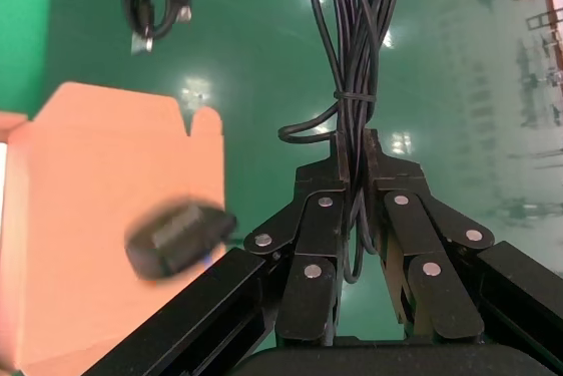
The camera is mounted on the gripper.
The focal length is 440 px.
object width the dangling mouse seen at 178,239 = 3 inches.
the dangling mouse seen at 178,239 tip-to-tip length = 6 inches.
